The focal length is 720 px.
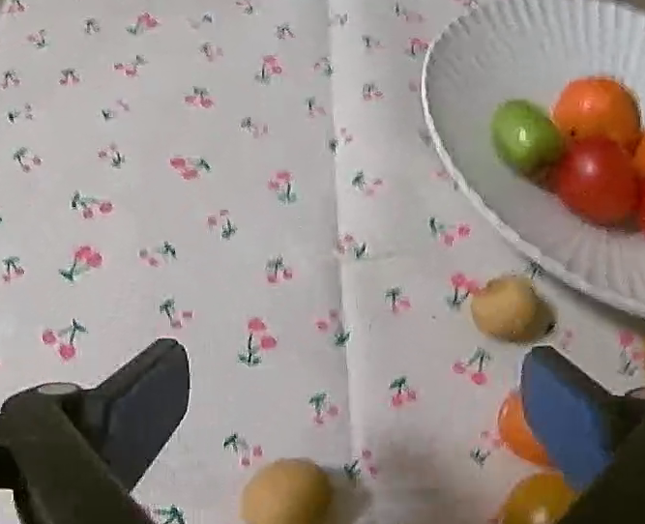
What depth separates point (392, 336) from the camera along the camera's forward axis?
0.27 metres

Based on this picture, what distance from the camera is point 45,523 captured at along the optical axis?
2.86 inches

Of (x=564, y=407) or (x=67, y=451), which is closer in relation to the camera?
(x=67, y=451)

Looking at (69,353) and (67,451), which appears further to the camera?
(69,353)

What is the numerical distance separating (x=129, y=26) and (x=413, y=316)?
213 millimetres

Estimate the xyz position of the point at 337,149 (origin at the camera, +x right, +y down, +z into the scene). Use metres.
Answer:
(0.007, -0.050, 0.320)

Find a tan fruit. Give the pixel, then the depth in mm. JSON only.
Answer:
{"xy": [285, 502], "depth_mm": 203}

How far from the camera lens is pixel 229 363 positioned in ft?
0.82

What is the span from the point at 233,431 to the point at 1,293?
10.2cm

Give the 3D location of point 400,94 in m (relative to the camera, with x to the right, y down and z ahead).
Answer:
(0.038, -0.081, 0.340)

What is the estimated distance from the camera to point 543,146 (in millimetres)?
281

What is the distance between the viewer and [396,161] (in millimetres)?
316

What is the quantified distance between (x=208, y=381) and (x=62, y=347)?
0.176 feet

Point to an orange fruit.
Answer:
(513, 429)

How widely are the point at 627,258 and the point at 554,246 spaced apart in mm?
43

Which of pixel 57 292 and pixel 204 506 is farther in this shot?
pixel 57 292

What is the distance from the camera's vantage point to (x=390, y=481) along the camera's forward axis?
0.23 m

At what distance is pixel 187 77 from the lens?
0.33 meters

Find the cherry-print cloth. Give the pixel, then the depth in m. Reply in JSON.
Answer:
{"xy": [145, 149], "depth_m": 0.303}

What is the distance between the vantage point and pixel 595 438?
0.11 metres
